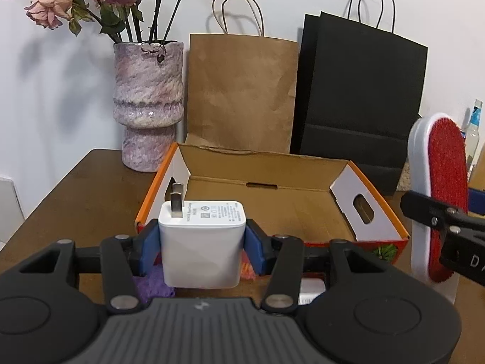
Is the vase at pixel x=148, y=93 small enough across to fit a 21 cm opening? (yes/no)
yes
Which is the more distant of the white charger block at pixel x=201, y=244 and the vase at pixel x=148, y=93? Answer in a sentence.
It would be the vase.
